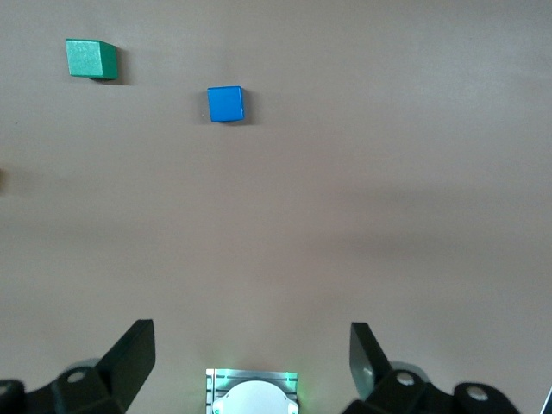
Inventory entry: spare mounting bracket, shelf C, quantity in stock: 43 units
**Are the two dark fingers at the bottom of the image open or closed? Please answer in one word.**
Open

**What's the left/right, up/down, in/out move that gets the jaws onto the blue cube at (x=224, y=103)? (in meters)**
Approximately 0.066 meters left, 0.176 meters up and 0.358 meters forward.

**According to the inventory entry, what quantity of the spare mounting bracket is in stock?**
43 units

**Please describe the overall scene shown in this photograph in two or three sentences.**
Two small blocks, one teal green and one blue, rest on a plain greyish-beige surface in the upper left part of the view. Black gripper parts are visible at the lower left and lower right, with a pale, rounded component between them at the bottom edge.

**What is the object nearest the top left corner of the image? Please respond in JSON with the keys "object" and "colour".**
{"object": "block", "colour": "teal green"}

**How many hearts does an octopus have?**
Three hearts

